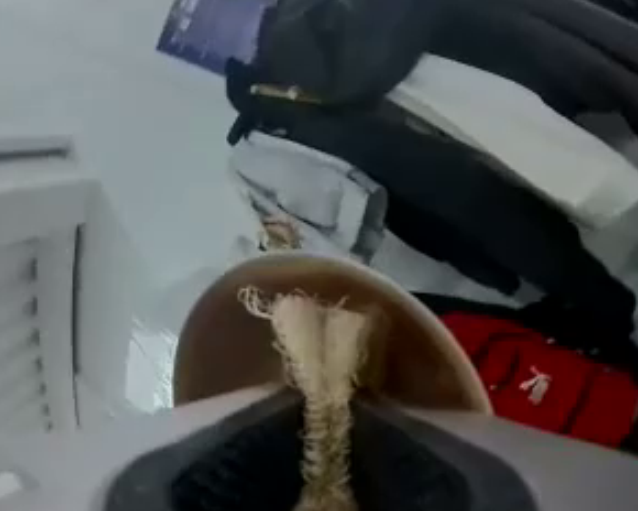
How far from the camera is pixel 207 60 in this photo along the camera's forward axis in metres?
1.015

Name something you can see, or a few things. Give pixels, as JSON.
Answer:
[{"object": "frayed beige scrub cloth", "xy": [326, 397]}, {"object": "bowl", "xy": [216, 340]}]

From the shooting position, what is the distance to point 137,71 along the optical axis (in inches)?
44.29

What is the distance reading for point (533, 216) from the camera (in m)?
0.504

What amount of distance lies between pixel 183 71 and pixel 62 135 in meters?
0.826

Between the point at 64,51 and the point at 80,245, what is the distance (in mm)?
989

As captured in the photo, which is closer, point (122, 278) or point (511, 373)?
point (511, 373)

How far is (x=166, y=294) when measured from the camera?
3.407ft

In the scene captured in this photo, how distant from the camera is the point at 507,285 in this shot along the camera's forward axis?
71.4 cm

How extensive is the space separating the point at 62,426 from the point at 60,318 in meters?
1.150

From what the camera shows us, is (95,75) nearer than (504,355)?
No

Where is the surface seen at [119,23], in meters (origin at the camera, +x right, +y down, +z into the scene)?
(-0.866, -0.965, 1.090)

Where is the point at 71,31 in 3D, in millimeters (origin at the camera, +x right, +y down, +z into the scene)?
(-1234, -1056, 1189)

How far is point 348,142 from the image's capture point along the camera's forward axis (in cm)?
59.9

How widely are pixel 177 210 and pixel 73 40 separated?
1.056 metres

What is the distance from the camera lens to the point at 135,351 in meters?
0.993

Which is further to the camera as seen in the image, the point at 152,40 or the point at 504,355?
the point at 152,40

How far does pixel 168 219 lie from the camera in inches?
49.98
